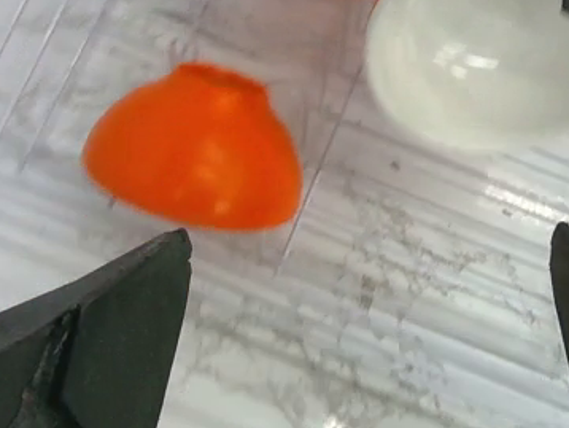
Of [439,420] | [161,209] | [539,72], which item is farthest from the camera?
[439,420]

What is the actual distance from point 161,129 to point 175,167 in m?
0.020

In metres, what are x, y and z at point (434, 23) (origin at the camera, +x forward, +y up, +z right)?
(0.252, 0.080, 0.063)

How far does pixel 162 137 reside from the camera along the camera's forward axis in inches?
11.57

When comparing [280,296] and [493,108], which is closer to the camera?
[493,108]

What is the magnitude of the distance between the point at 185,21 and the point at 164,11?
16mm

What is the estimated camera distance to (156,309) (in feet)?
0.436

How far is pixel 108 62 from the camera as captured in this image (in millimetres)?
429

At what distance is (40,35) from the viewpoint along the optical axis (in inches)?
17.16

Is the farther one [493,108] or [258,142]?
[258,142]

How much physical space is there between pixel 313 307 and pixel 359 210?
2.65 inches

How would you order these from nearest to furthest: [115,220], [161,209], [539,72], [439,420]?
[539,72] → [161,209] → [439,420] → [115,220]

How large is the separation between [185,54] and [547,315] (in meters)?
0.291

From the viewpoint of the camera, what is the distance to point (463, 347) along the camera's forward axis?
38.5 cm

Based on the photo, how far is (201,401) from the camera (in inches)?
15.73

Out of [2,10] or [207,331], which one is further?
[2,10]

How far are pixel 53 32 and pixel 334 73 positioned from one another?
0.191 m

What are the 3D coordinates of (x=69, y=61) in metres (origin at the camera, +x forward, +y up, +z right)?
(0.432, 0.102, -0.142)

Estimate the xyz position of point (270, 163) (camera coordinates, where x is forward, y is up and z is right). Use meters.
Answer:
(0.308, 0.025, -0.006)

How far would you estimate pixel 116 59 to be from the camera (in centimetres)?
42.8

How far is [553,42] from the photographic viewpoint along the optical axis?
24.5 cm

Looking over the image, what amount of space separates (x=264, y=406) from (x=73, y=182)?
0.187 m

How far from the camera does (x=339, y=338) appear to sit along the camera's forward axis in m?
0.394
